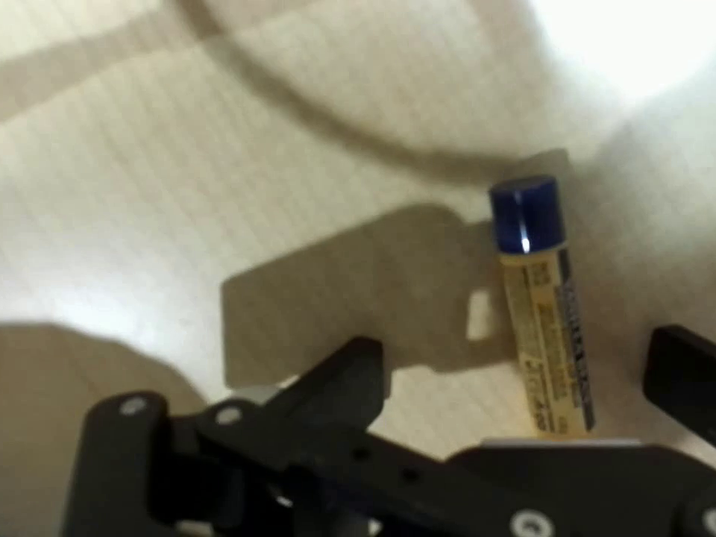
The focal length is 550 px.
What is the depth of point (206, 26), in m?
0.118
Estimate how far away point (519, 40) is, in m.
0.124
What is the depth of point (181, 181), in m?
0.126
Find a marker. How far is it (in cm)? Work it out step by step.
Location: (545, 335)
Edges: (510, 315), (576, 303)
Size in the image = √((576 − 510)² + (315 − 303)²) = 67 px
True size ≈ 1.5 cm
Depth = focal length × true size / size in the image = 550 × 1.5 / 67 = 12.3 cm
